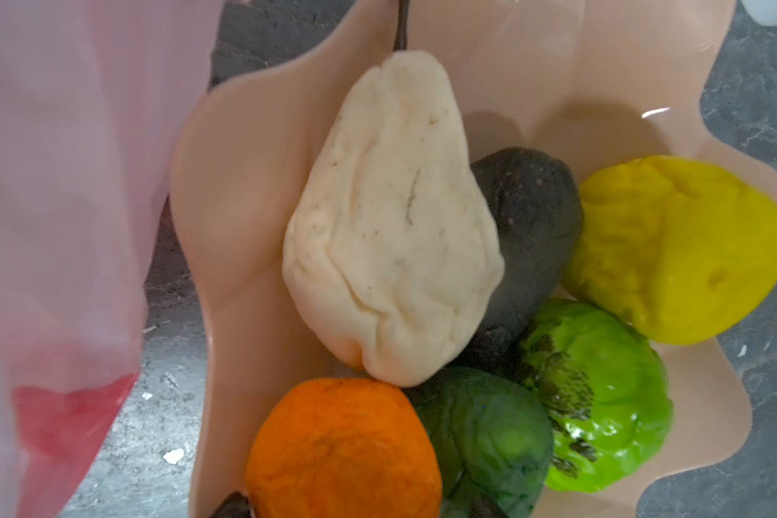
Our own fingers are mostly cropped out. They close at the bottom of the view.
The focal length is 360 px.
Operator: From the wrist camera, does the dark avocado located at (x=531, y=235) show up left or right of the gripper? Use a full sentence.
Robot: For alignment with the dark avocado located at (x=531, y=235), the direction of travel is right.
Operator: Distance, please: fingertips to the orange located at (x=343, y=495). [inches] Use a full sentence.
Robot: The separation between the fingertips and the orange located at (x=343, y=495) measures 0.5 inches.
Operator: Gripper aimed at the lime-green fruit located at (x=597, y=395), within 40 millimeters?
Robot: no
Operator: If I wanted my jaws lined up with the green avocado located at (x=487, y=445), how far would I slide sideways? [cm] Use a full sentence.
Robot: With respect to the gripper tips, the lateral displacement of the green avocado located at (x=487, y=445) is 3.7 centimeters to the right.
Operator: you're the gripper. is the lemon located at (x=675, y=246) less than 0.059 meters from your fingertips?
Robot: no
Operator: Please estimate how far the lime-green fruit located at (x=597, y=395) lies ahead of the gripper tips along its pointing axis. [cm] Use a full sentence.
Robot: The lime-green fruit located at (x=597, y=395) lies ahead of the gripper tips, along the gripper axis, by 3.6 centimeters.
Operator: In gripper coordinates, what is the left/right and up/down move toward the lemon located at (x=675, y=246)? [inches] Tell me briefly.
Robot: Move 4.2 inches to the right and 2.0 inches up.
